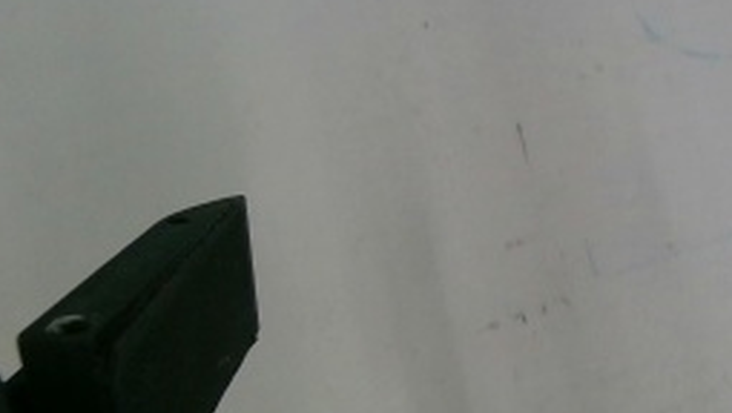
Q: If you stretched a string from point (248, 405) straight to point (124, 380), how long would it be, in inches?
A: ~6.5 in
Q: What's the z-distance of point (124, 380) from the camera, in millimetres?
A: ~68 mm
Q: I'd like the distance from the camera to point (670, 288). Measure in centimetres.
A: ~23.0 cm
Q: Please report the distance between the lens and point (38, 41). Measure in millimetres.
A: ~242 mm
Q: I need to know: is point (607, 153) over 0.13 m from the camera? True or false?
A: true
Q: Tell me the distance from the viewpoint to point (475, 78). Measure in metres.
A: ~0.240 m
